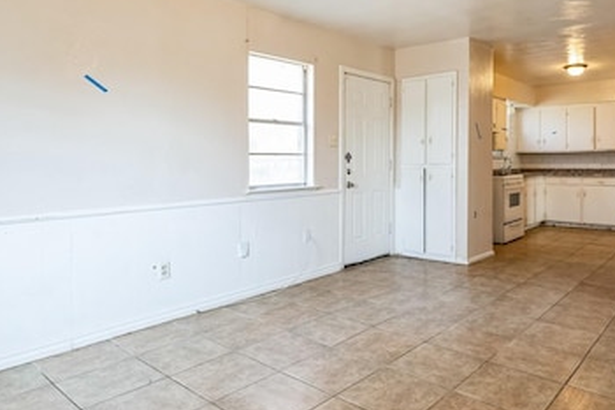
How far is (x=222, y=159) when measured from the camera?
3.87 metres

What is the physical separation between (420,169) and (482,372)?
3034 millimetres

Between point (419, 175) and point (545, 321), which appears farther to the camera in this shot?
point (419, 175)

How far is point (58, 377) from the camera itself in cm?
283

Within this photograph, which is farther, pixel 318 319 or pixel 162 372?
pixel 318 319

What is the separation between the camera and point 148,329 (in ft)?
11.5

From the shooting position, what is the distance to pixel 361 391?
8.05ft

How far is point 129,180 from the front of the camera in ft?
11.1

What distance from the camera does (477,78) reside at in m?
4.87

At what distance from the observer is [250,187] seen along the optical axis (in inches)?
163

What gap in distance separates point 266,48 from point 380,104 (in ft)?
5.68

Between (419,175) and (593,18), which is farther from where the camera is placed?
(419,175)

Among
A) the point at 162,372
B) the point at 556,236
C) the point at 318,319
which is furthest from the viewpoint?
the point at 556,236

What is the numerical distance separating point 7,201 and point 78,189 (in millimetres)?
379

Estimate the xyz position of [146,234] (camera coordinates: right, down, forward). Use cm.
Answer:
(-114, 19, 350)

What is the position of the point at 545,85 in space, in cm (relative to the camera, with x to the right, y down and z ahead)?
(441, -221, 764)

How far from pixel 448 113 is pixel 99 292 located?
3785 millimetres

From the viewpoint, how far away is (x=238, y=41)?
12.7 feet

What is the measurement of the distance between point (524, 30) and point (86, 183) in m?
4.28

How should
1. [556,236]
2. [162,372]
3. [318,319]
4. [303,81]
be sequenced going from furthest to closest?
[556,236]
[303,81]
[318,319]
[162,372]

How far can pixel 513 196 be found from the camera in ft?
20.7

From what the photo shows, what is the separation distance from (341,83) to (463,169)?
1.66 m

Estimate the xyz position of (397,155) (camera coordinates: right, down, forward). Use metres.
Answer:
(1.15, -0.63, 5.44)
